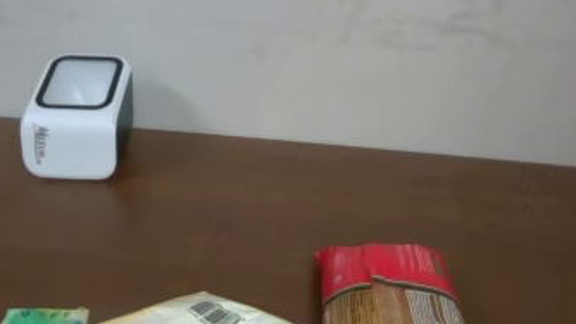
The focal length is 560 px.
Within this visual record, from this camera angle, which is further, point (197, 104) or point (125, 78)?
point (197, 104)

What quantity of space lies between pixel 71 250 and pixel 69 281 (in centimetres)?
4.0

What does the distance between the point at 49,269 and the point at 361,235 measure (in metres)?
0.252

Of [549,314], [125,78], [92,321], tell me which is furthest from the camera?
[125,78]

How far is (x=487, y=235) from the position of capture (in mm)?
494

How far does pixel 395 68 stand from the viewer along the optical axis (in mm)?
615

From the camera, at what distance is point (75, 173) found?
0.519m

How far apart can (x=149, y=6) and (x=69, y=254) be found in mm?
300

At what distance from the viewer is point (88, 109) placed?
1.693 feet

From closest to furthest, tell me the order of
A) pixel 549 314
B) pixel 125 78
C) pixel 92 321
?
pixel 92 321, pixel 549 314, pixel 125 78

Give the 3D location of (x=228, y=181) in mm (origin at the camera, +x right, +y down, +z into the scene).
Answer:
(-60, 20, 550)

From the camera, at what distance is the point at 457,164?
2.053ft

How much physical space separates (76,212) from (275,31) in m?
0.281

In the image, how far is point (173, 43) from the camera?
0.615 m

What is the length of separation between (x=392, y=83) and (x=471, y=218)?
179mm

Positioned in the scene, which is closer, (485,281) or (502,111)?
(485,281)

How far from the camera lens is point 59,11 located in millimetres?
606

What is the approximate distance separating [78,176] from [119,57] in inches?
6.60

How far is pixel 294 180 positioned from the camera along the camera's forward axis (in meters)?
0.560

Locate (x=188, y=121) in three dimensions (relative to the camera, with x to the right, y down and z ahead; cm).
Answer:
(-11.7, -4.7, 65.1)

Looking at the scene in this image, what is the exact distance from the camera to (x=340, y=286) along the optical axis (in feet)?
1.179

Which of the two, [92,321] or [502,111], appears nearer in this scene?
[92,321]

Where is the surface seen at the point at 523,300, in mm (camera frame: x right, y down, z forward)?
(168, 100, 412)
